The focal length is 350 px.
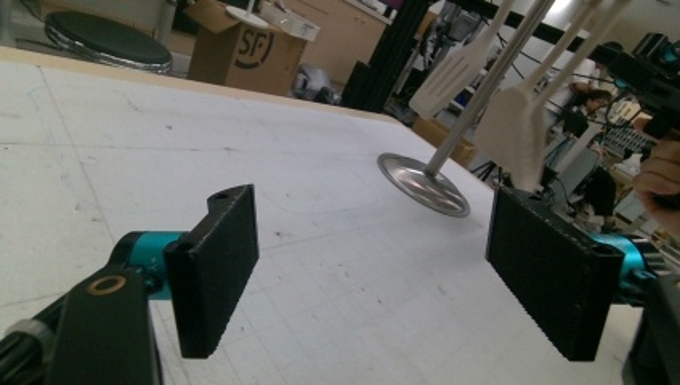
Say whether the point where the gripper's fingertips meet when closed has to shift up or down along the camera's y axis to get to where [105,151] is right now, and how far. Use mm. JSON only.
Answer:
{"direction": "up", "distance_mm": 37}

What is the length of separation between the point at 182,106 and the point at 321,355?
11.63 inches

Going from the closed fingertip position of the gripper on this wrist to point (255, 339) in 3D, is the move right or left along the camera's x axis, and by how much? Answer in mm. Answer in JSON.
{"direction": "left", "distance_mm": 54}

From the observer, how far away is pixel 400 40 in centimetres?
143.3

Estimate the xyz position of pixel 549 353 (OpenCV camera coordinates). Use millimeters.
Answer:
(176, 136, 290)

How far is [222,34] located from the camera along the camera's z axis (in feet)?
5.49

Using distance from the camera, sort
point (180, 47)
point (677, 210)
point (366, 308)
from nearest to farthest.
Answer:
1. point (366, 308)
2. point (677, 210)
3. point (180, 47)

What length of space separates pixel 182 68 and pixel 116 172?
2.17 meters

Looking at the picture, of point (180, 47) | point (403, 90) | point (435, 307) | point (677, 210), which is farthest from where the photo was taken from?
point (403, 90)

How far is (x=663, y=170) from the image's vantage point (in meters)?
0.32

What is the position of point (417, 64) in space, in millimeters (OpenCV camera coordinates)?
(815, -1335, 3647)

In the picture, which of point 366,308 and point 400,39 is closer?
point 366,308

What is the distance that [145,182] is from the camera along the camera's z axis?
24.6 centimetres

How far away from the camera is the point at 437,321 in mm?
260

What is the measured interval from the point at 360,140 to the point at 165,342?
419 millimetres

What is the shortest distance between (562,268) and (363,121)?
0.59 m

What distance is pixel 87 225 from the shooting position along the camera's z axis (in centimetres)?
19.5

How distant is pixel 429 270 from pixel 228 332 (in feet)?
0.63

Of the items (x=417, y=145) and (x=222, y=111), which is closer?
(x=222, y=111)

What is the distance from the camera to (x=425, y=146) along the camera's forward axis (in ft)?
2.27

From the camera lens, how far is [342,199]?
0.35m

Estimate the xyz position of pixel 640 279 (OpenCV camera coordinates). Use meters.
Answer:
(0.057, 0.017, 0.066)

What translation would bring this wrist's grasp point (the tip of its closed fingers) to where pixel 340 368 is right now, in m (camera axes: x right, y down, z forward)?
(-0.009, 0.090, 0.078)

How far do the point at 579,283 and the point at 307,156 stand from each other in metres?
0.35

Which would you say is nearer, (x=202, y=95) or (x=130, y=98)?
(x=130, y=98)

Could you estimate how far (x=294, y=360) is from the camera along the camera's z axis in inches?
7.22

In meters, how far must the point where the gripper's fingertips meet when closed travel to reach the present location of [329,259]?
0.16
